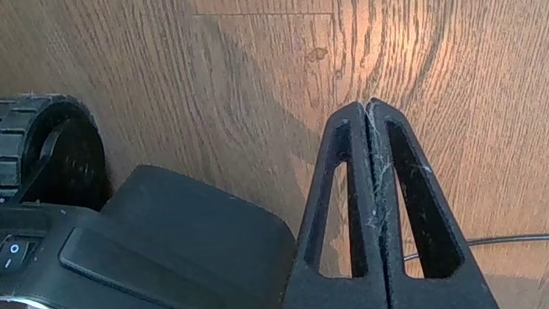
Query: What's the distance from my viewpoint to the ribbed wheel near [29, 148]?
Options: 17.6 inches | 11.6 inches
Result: 17.6 inches
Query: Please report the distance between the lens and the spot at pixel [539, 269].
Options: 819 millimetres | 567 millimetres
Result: 567 millimetres
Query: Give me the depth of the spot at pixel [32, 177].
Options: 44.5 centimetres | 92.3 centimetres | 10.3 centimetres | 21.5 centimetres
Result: 44.5 centimetres
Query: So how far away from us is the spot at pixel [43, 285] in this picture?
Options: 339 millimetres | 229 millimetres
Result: 339 millimetres
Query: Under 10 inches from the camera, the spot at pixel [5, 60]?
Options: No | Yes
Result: No
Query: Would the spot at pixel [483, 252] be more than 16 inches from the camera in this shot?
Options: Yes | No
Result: Yes
